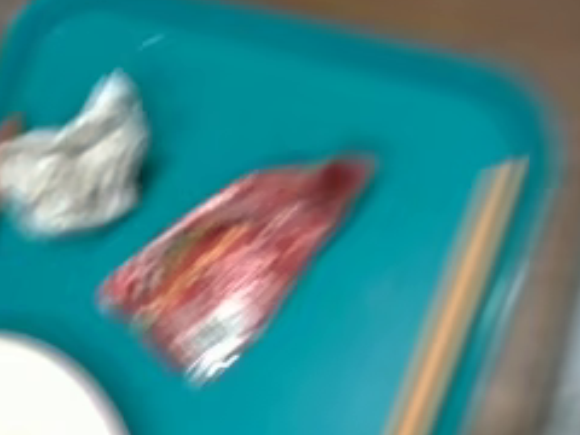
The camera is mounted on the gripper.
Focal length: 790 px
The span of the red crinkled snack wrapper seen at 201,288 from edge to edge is 58 mm.
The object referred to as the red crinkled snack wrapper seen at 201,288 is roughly 113 mm long.
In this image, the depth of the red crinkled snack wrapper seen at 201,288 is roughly 378 mm.
